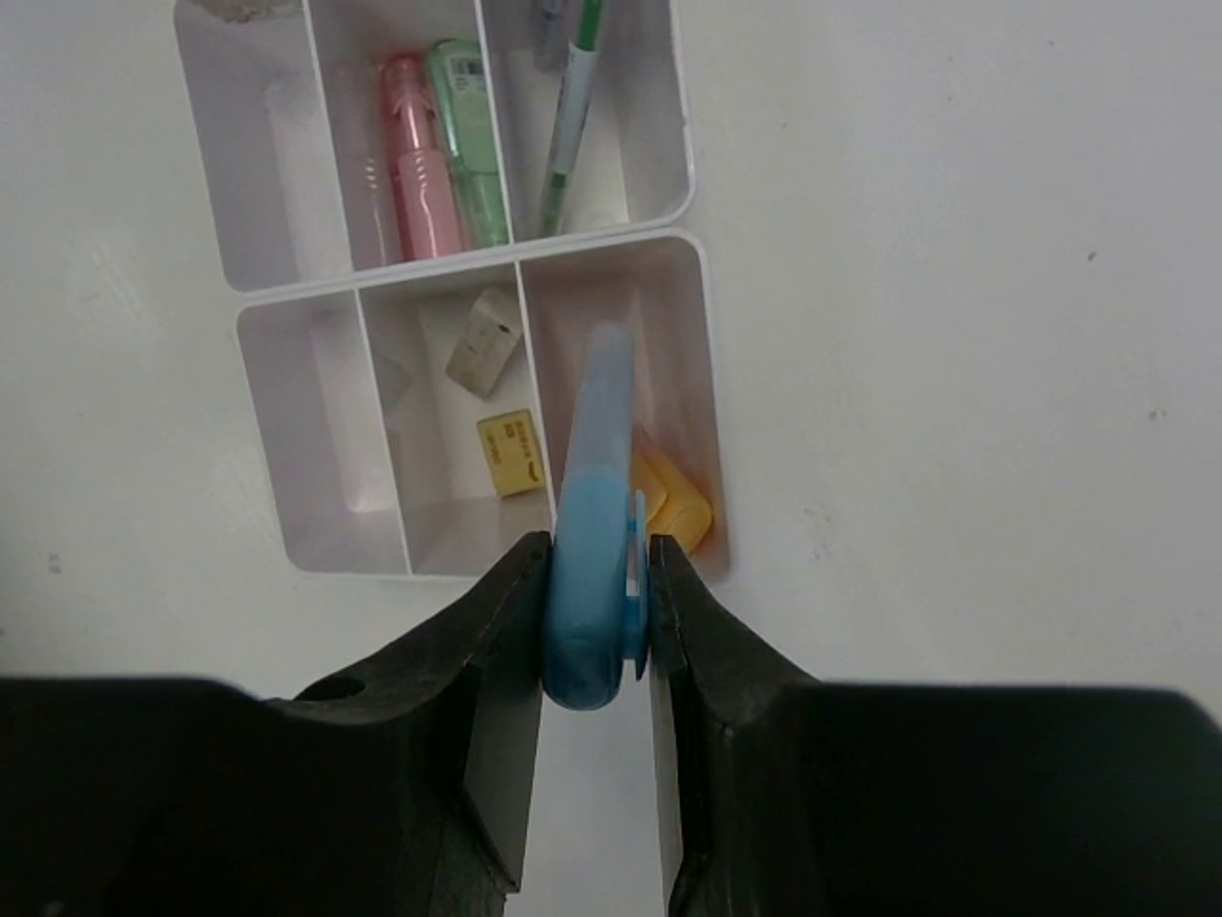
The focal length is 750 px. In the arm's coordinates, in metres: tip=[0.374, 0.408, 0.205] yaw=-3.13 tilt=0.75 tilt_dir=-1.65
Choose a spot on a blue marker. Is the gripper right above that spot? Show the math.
Blue marker: pixel (600, 478)
Going straight down, the gripper lands at: (598, 549)
Offset right in the picture ≈ 0.001 m
Offset up in the picture ≈ 0.014 m
Picture right, in the arm's axes = (cos(yaw), sin(yaw)) = (cos(-3.13), sin(-3.13)) = (-1.000, -0.012)
Picture up, in the arm's axes = (-sin(yaw), cos(yaw)) = (0.012, -1.000)
Move = offset right * picture right + offset up * picture up = 0.001 * (-1.000, -0.012) + 0.014 * (0.012, -1.000) = (-0.001, -0.014) m
Goal = tip + move = (0.374, 0.408) + (-0.001, -0.014) = (0.373, 0.394) m
Distance to move = sqrt((-0.001)^2 + (-0.014)^2) = 0.014 m
Lined up (within 0.02 m)? 0.014 < 0.02, so yes
